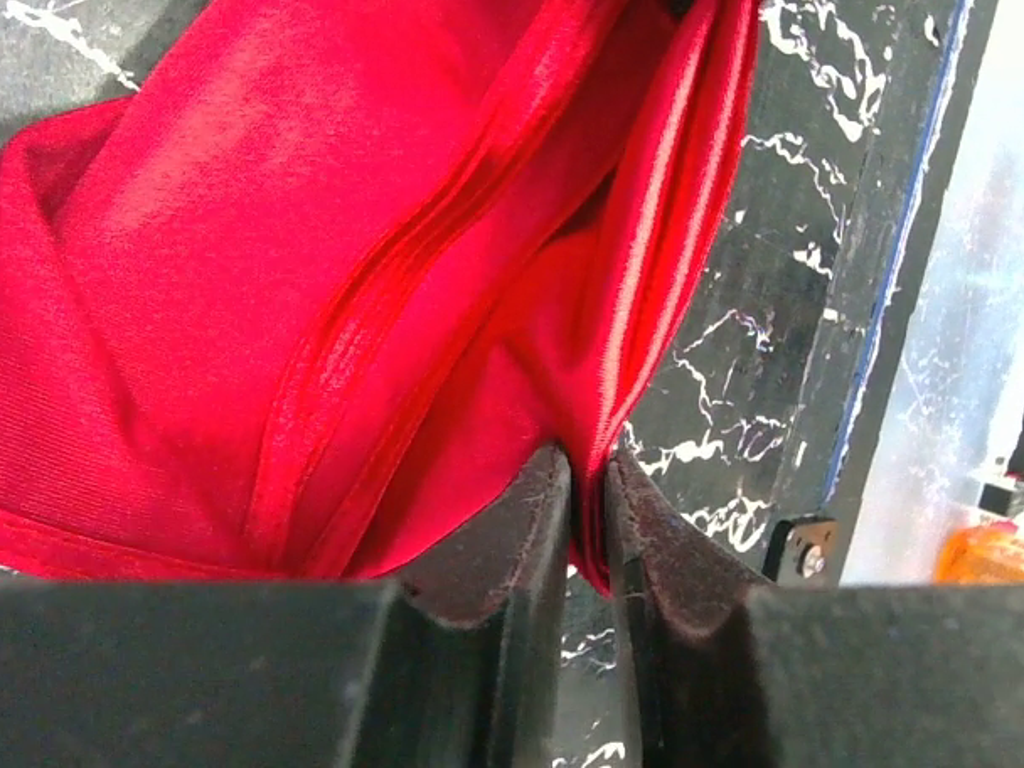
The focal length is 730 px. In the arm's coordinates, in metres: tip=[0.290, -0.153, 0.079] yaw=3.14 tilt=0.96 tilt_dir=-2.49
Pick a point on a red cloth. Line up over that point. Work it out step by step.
Red cloth: pixel (314, 280)
Going straight down, the gripper lands at: (460, 405)
Gap right in the image: about -0.023 m
Gap up in the image: about 0.031 m
Image right, in the arm's axes = (cos(yaw), sin(yaw)) = (cos(3.14), sin(3.14)) = (-1.000, 0.002)
Image up, in the arm's axes = (-sin(yaw), cos(yaw)) = (-0.002, -1.000)
Move = gap right * image right + gap up * image up = -0.023 * (-1.000, 0.002) + 0.031 * (-0.002, -1.000) = (0.023, -0.031) m
Goal = tip + move = (0.290, -0.153) + (0.023, -0.031) = (0.313, -0.184) m
Distance to move = sqrt(0.023^2 + (-0.031)^2) = 0.039 m
Lined up before the move (within 0.02 m)? 0.039 >= 0.02, so no
